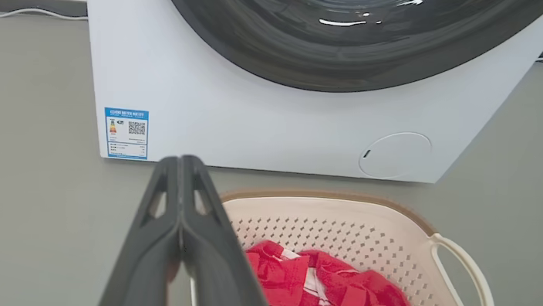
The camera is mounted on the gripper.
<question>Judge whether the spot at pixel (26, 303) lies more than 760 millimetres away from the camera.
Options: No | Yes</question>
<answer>No</answer>
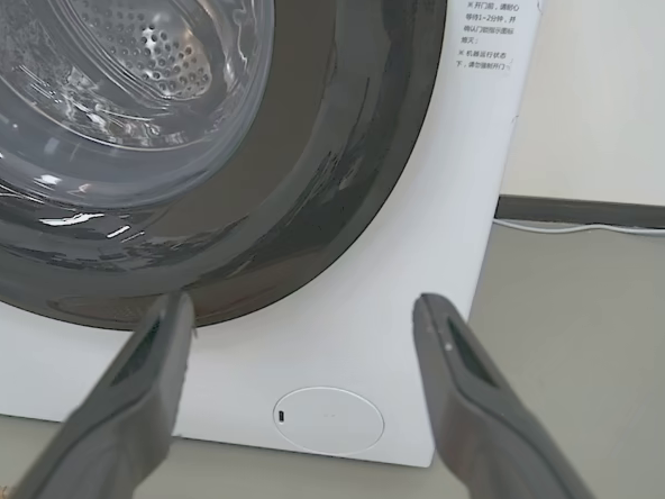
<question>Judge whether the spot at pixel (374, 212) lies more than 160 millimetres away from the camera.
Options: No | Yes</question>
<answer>Yes</answer>
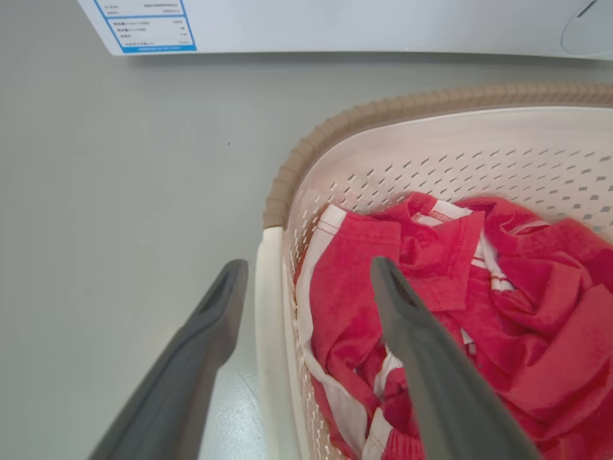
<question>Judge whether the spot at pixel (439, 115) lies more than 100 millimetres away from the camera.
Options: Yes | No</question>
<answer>Yes</answer>
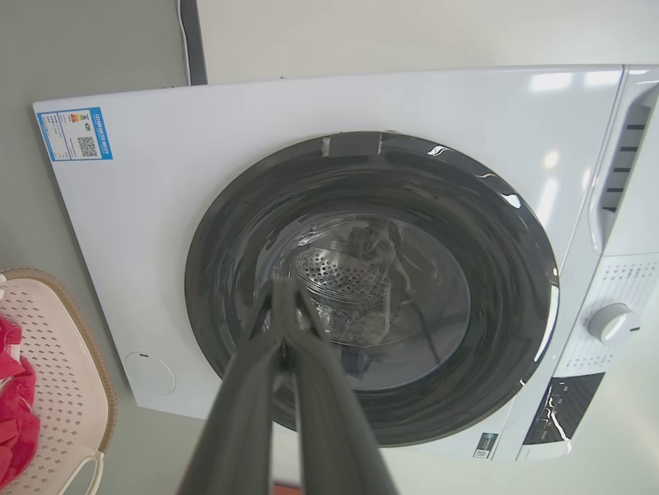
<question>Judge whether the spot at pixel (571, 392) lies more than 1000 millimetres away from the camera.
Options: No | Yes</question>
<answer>No</answer>
